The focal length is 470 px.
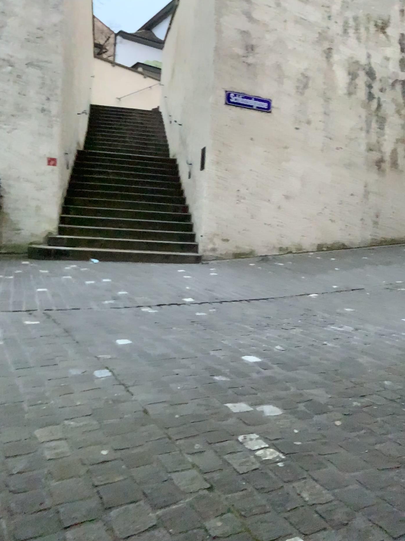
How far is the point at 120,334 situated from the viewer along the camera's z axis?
3.00m

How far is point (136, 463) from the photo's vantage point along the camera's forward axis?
144cm

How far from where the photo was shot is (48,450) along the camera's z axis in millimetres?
1481

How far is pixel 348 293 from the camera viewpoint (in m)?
4.96

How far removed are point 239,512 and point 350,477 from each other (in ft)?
1.36

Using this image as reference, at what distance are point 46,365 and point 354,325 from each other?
228 cm

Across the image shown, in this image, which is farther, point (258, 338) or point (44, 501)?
point (258, 338)

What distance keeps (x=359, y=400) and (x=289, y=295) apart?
271 centimetres

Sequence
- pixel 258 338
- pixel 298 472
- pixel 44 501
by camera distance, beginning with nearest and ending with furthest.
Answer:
pixel 44 501, pixel 298 472, pixel 258 338

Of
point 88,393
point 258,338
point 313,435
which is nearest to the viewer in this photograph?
point 313,435

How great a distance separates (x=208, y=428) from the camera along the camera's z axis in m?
1.71

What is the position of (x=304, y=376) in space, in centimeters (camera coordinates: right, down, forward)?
(51, 53, 235)

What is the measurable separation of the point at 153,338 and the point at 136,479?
1578 millimetres

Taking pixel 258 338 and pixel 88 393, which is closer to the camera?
pixel 88 393

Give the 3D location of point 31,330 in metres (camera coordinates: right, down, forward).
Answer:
(-1.11, 0.39, 3.03)

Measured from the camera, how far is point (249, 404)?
1954 mm

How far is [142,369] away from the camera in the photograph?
91.0 inches

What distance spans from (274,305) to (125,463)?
290cm

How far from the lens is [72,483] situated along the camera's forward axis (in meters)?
1.32

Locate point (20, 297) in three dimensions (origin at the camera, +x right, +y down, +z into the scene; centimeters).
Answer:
(-165, 24, 422)

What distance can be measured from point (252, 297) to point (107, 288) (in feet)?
4.93

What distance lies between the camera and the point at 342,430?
1.76 meters

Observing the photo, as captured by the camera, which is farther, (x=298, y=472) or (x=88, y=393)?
(x=88, y=393)
